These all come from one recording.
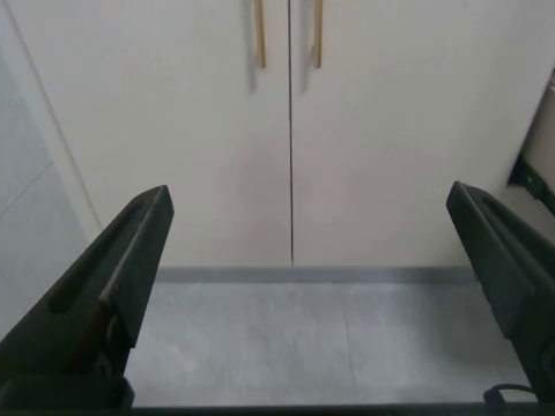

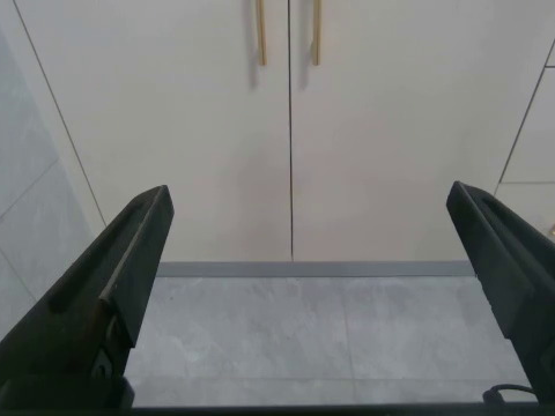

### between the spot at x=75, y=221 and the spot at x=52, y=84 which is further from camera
The spot at x=75, y=221

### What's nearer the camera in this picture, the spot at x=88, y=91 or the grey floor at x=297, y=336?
The spot at x=88, y=91

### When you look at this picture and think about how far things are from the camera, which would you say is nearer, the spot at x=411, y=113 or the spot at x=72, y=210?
The spot at x=411, y=113

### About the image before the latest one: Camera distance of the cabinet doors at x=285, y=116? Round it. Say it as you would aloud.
Sixty-three centimetres

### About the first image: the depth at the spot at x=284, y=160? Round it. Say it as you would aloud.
Sixty-eight centimetres

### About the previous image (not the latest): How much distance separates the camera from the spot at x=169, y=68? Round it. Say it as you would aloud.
Fifty-eight centimetres

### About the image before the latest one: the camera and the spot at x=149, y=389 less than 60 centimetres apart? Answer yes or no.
No

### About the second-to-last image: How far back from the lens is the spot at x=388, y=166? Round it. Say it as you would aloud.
Sixty-eight centimetres

